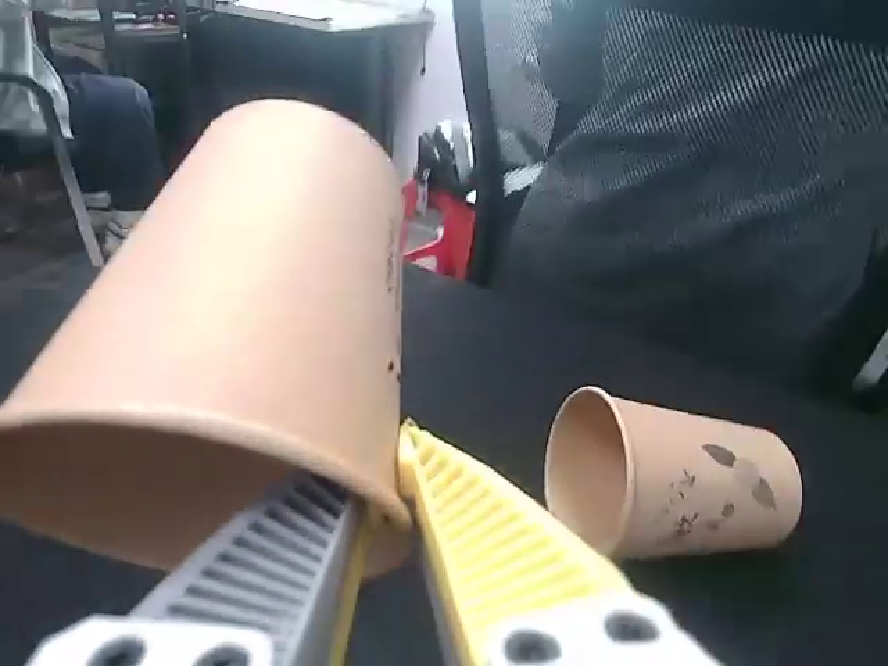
* **width of the brown paper cup seen at x=652, y=482 (inches):** 2.3
* **camera range to the brown paper cup seen at x=652, y=482 (inches):** 9.1
